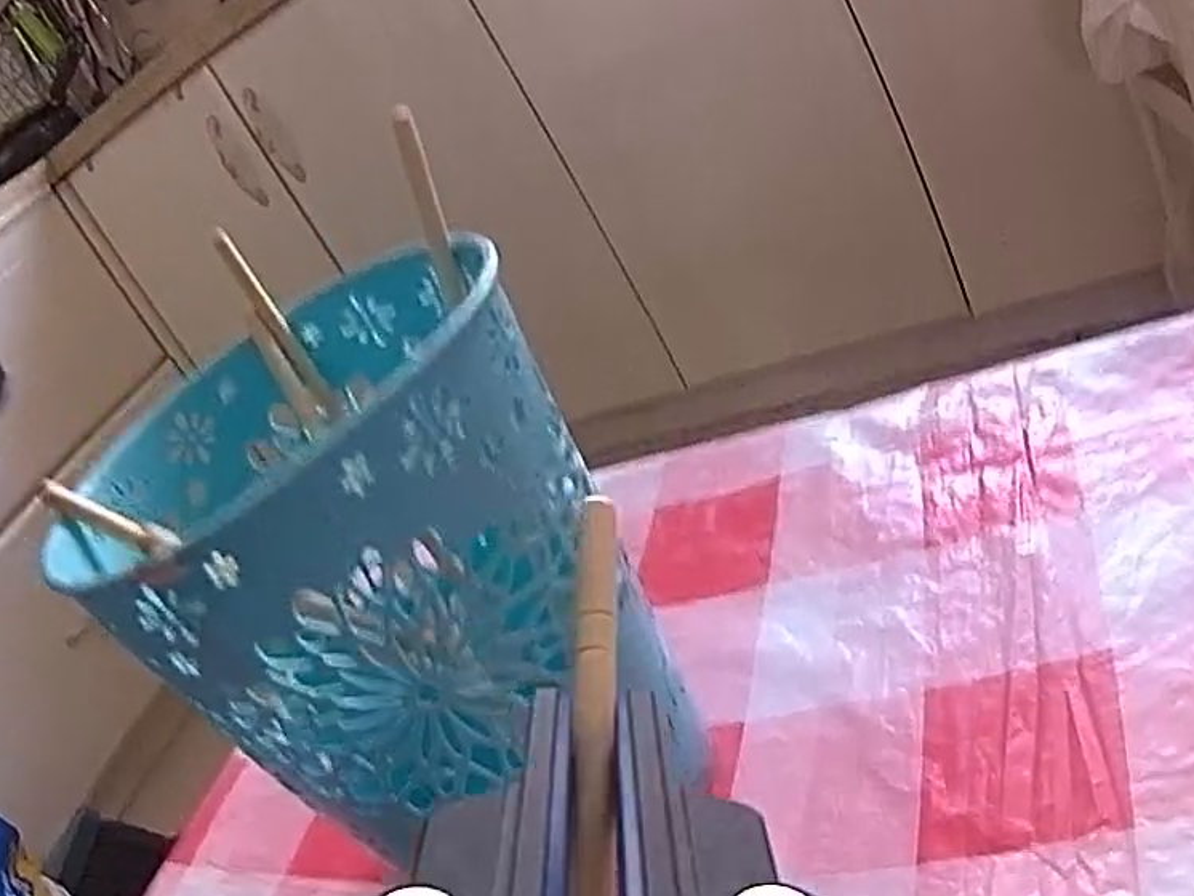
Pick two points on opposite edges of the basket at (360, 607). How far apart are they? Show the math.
Actual span ≈ 10.6 cm
Edge pixels: (217, 725), (532, 358)
Span in the image = √((532 − 217)² + (725 − 358)²) = 484 px
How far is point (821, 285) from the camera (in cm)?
111.9
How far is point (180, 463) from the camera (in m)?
0.264
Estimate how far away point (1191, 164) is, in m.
0.724
